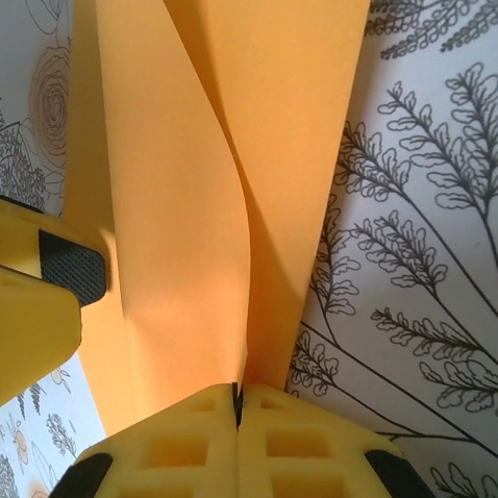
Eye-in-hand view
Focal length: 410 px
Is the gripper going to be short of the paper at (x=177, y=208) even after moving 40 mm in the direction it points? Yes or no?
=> no
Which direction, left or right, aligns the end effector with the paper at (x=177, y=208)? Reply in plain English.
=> For the paper at (x=177, y=208), it's left.
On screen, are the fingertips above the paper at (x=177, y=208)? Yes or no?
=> No.
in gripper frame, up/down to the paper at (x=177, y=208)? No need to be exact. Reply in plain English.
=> Estimate: 39 mm up.
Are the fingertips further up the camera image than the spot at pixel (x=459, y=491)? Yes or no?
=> Yes.
